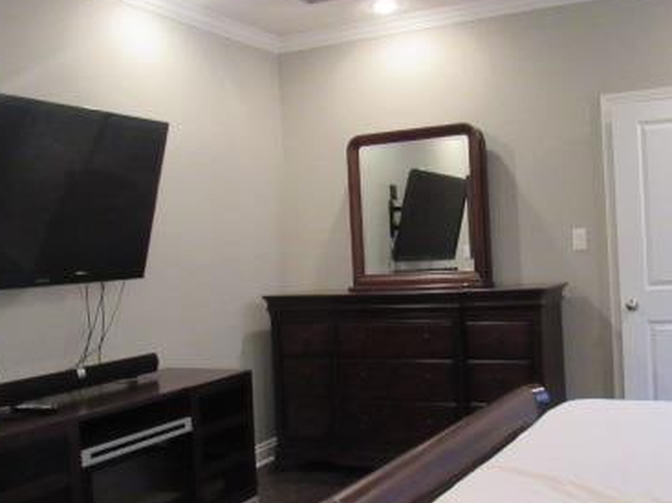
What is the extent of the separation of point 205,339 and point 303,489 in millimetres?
965

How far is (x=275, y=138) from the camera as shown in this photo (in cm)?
508

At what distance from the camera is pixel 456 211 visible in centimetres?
443

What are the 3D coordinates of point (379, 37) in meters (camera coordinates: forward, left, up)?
(4.80, -0.27, 1.29)

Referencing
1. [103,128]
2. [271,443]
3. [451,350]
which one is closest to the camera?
[103,128]

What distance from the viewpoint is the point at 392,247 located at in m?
4.61

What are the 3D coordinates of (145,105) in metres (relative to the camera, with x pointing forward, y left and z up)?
(4.05, 0.95, 0.73)

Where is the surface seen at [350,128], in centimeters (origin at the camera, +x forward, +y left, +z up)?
(490, -10, 76)

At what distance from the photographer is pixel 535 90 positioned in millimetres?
4362

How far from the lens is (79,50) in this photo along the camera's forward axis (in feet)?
12.1

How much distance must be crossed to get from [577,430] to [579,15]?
105 inches

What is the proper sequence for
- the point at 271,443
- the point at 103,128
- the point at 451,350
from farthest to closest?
1. the point at 271,443
2. the point at 451,350
3. the point at 103,128

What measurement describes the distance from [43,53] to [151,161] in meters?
0.63

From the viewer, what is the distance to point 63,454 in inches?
111

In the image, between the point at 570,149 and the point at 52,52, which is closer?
the point at 52,52

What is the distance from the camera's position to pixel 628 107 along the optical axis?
4054 mm

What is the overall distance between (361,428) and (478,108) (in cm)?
193

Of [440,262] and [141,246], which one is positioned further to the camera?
[440,262]

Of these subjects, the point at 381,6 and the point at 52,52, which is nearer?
the point at 52,52

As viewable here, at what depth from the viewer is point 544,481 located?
1.88m

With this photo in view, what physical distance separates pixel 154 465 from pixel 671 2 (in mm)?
3401

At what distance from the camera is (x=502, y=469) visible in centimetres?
203

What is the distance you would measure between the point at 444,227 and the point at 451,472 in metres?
2.54
